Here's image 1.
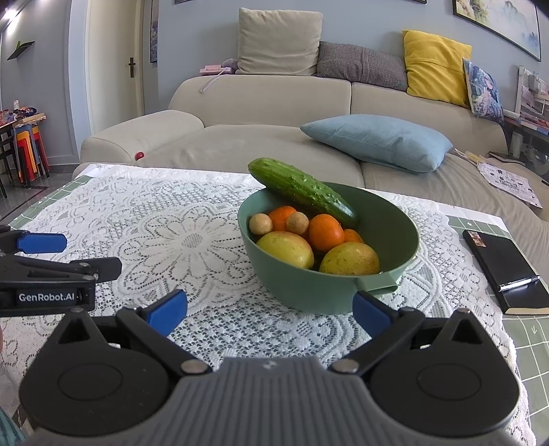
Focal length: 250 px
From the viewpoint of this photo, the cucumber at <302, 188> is 12.0 inches away.
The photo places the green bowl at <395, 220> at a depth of 11.4 inches.
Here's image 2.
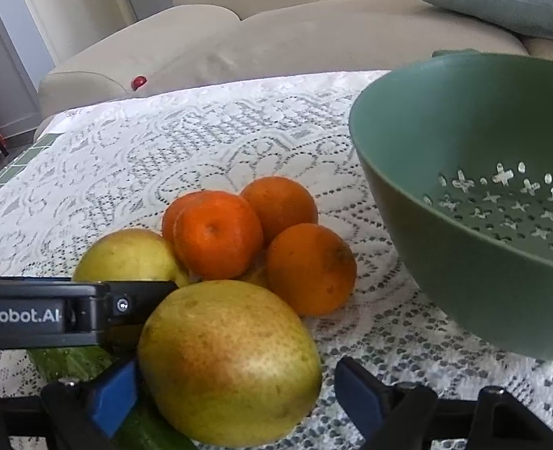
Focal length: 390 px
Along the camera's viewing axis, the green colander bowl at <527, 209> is 8.5 inches out.
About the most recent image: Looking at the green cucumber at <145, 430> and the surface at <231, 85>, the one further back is the surface at <231, 85>.
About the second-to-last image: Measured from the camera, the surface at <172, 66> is 52.7 inches away.
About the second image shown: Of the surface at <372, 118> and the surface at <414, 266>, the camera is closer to the surface at <414, 266>.
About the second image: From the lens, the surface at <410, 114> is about 8.5 inches away.
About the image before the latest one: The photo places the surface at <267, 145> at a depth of 30.3 inches.
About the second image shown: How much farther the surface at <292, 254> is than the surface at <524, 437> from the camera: 4.4 inches.
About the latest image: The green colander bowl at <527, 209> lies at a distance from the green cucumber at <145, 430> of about 9.6 inches.
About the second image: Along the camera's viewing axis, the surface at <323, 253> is 6.9 inches out.
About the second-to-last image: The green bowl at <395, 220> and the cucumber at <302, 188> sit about 4.8 inches from each other.
